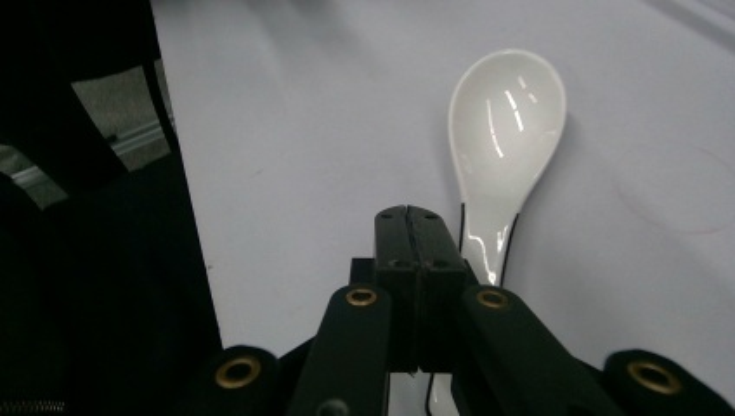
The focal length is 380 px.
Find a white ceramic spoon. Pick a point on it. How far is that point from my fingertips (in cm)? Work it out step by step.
Where the fingertips would meet: at (397, 230), depth: about 11.2 cm
White ceramic spoon: at (508, 99), depth: about 14.3 cm
Forward = object depth - fingertip depth = 14.3 - 11.2 = 3.1 cm
Right of the fingertips: about 4.5 cm
Down from the fingertips: about -4.8 cm
Total distance = sqrt(forward^2 + right^2 + down^2) = sqrt(3.1^2 + 4.5^2 + (-4.8)^2) = 7.3 cm
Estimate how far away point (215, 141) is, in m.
0.184
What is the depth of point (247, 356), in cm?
5.6
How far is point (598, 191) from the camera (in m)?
0.136
